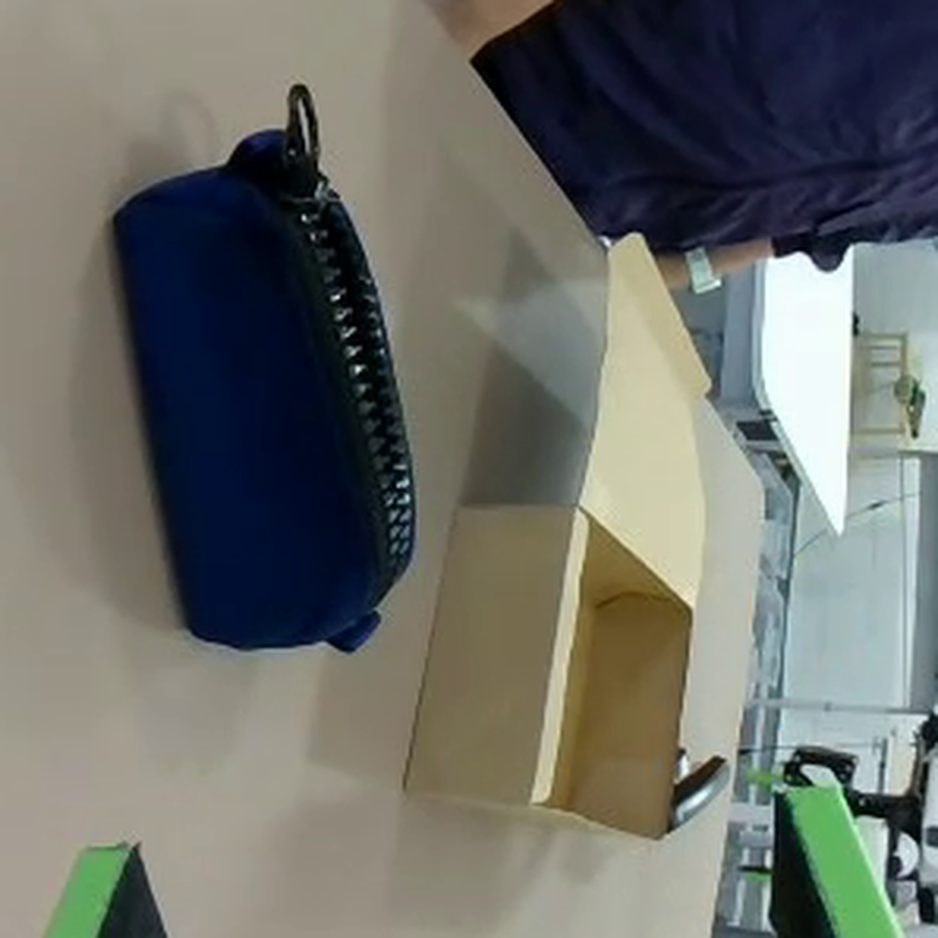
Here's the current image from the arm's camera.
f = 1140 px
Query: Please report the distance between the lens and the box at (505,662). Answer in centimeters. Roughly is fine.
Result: about 66 cm
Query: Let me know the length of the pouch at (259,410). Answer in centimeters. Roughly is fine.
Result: about 21 cm
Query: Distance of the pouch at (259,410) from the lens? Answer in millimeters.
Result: about 461 mm
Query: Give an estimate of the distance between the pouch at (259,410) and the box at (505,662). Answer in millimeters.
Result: about 265 mm
